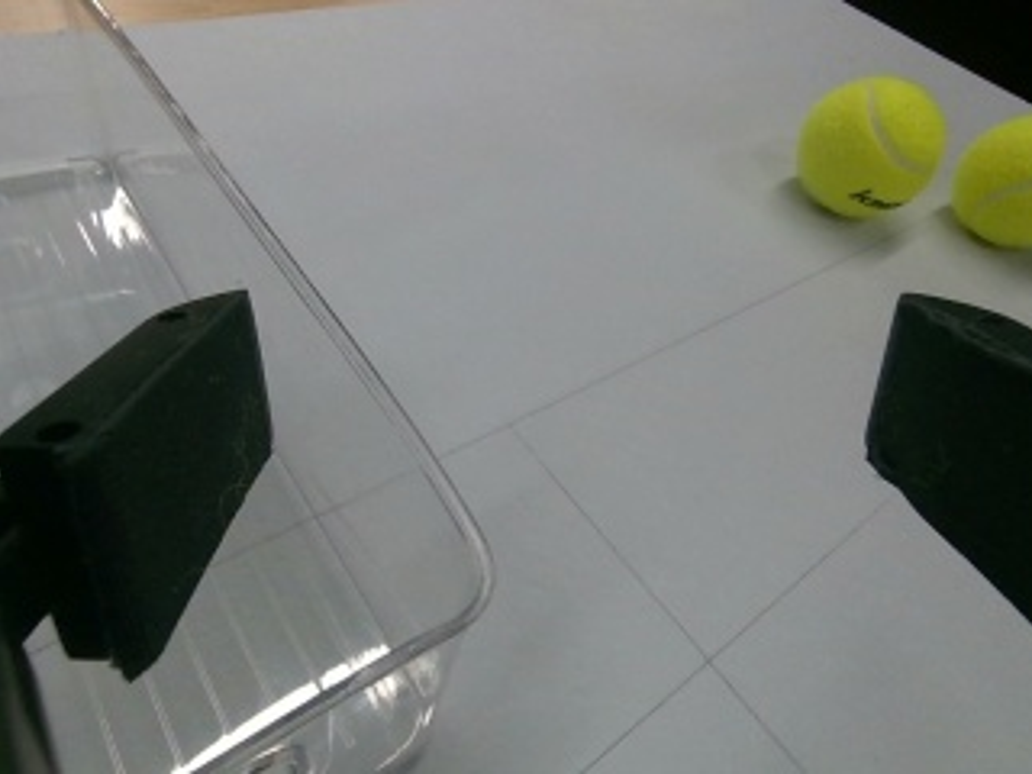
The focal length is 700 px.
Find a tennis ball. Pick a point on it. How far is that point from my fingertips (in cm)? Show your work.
Where the fingertips would meet: at (556, 356), depth ~ 10.8 cm
Tennis ball: at (875, 130), depth ~ 31.9 cm
Forward = object depth - fingertip depth = 31.9 - 10.8 = 21.1 cm
Right of the fingertips ~ 15.6 cm
Down from the fingertips ~ -11.3 cm
Total distance = sqrt(forward**2 + right**2 + down**2) = sqrt(21.1**2 + 15.6**2 + (-11.3)**2) = 28.6 cm
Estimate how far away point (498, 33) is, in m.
0.427
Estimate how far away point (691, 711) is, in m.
0.178
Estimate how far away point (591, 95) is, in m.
0.397
